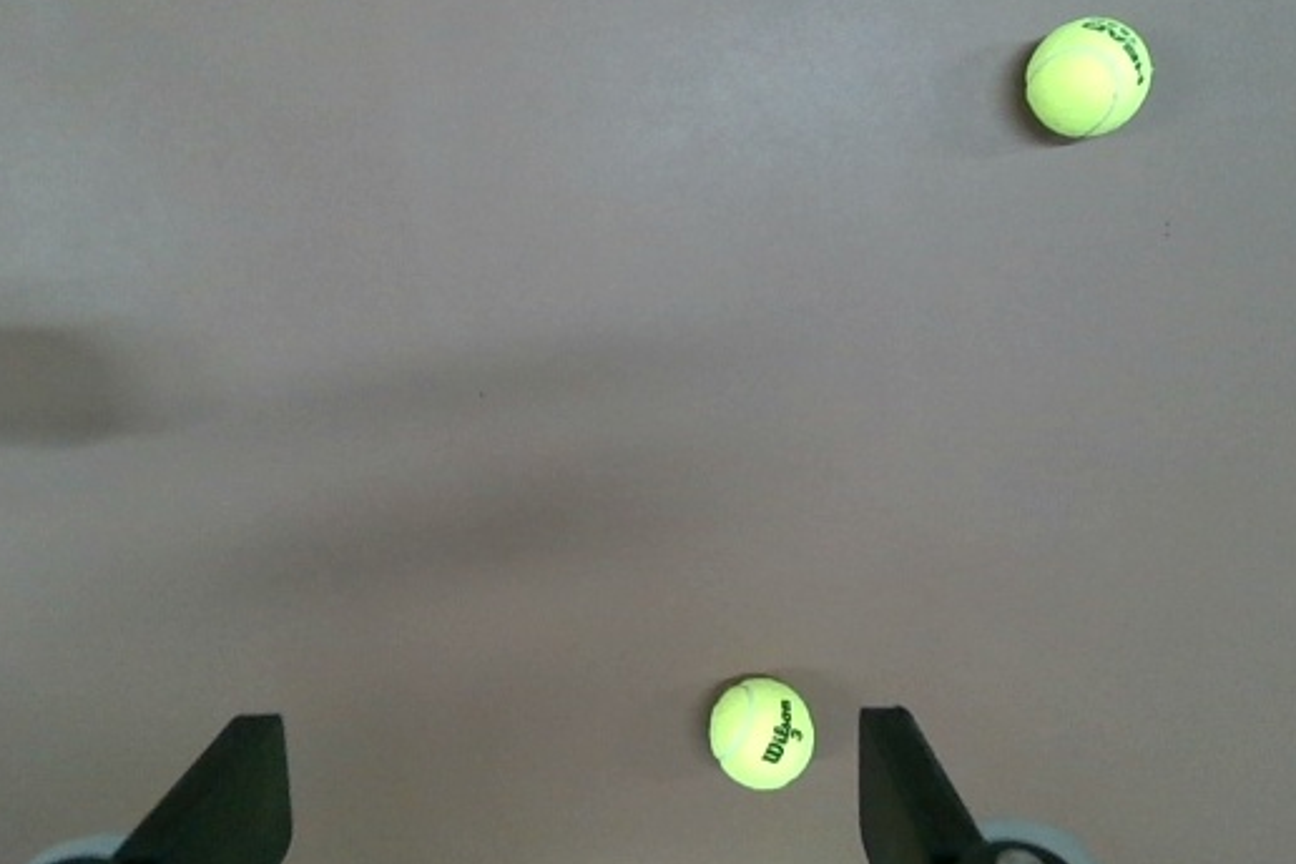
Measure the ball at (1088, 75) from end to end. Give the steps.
Real size ~ 6.5 cm
Opposite edges: (1088, 18), (1088, 136)
Size in pixels = 136 - 18 = 118 px
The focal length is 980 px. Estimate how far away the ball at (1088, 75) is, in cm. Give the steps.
Distance from the camera = focal length * real size / size in pixels = 980 * 6.5 / 118 = 54.0 cm
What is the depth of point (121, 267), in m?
0.623
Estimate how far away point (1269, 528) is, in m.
0.640
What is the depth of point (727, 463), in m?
0.639
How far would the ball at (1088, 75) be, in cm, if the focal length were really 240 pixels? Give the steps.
Distance from the camera = focal length * real size / size in pixels = 240 * 6.5 / 118 = 13.2 cm
